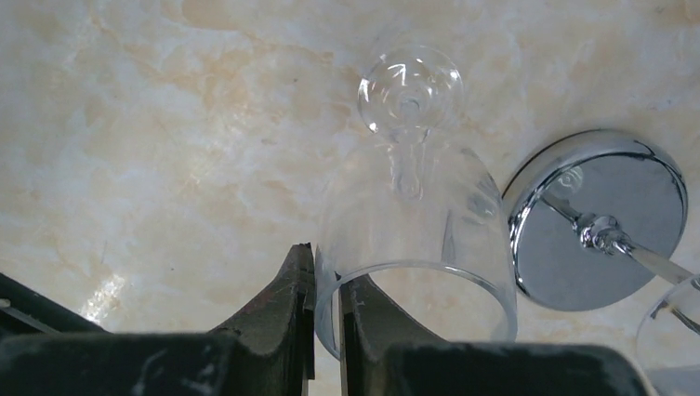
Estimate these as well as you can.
Identify the one closer to the camera: the marbled beige desk @ (83, 110) or the rack @ (595, 231). -> the marbled beige desk
Say the depth of pixel (278, 221). No need to be exact. -> 0.29 metres
Depth to pixel (521, 209), please. No need to be exact. -> 0.29 metres
Find the depth of pixel (309, 156). No need to be exact. -> 0.28 metres
For the log: distance between the marbled beige desk @ (83, 110) and pixel (18, 93)? No need to be exact. -> 0.04 metres
